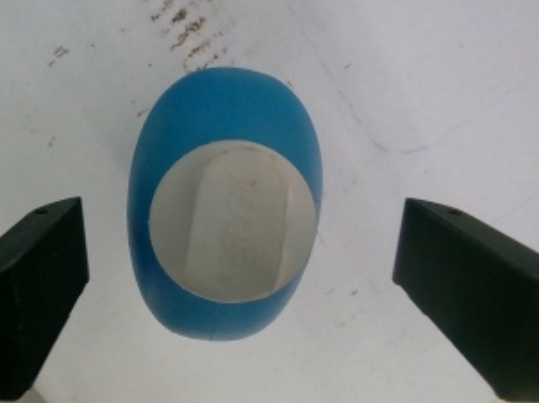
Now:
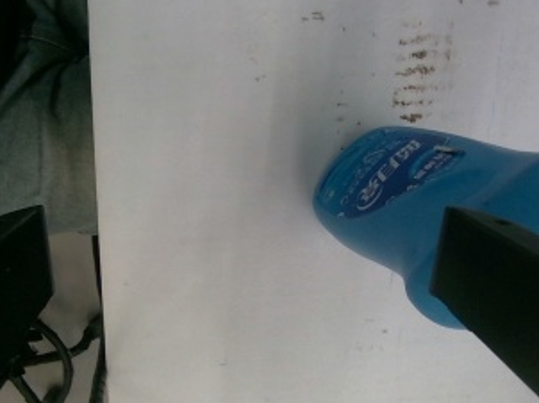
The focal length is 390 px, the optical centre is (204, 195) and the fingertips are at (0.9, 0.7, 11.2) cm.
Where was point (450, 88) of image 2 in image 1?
[234, 23]
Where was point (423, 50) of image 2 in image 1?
[180, 9]
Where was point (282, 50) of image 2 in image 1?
[53, 103]
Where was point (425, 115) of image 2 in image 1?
[229, 64]
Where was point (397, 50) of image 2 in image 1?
[155, 28]
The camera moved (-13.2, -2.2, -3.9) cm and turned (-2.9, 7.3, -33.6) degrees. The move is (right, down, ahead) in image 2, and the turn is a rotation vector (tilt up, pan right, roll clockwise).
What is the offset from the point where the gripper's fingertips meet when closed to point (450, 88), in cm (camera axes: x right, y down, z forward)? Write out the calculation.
In image 1: (234, 23)
Lens distortion: small
Corrected for the turn = (234, 23) rotated by (2.9, -7.3, 33.6) degrees = (283, 35)
Disparity in x = 283 - 450 = -167 px
Pixels from centre = 283 - 204 = 79 px
Depth = (focal length * move right - pixels from centre * move ahead) / disparity = (390 * (-13.2) - 79 * (-3.9)) / (-167) = (-5148 - (-308.1)) / (-167) = -4839.9 / (-167) = 29.0 cm
Right of the camera: about 18.5 cm
Down from the camera: about -8.1 cm
Offset = (right, down, depth) - fingertips = (18.5, -8.1, 29.0) - (0.9, 0.7, 11.2) = (17.6, -8.8, 17.8) cm
Is that point where the fingertips would close? no
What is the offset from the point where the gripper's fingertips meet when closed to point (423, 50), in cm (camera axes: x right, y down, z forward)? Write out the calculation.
In image 1: (180, 9)
Lens distortion: small
Corrected for the turn = (180, 9) rotated by (2.9, -7.3, 33.6) degrees = (247, -10)
Disparity in x = 247 - 423 = -176 px
Pixels from centre = 247 - 204 = 43 px
Depth = (focal length * move right - pixels from centre * move ahead) / disparity = (390 * (-13.2) - 43 * (-3.9)) / (-176) = (-5148 - (-167.7)) / (-176) = -4980.3 / (-176) = 28.3 cm
Right of the camera: about 16.1 cm
Down from the camera: about -10.6 cm
Offset = (right, down, depth) - fingertips = (16.1, -10.6, 28.3) - (0.9, 0.7, 11.2) = (15.2, -11.3, 17.1) cm
Is that point where the fingertips would close? no
